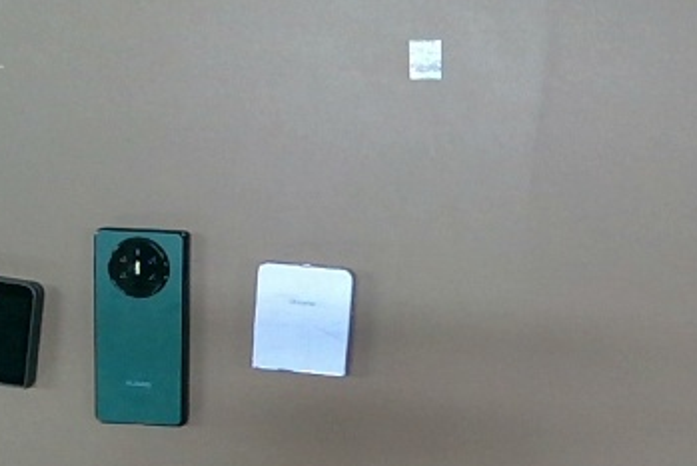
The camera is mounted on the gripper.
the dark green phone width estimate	0.07 metres
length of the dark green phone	0.16 metres
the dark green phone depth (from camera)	0.60 metres
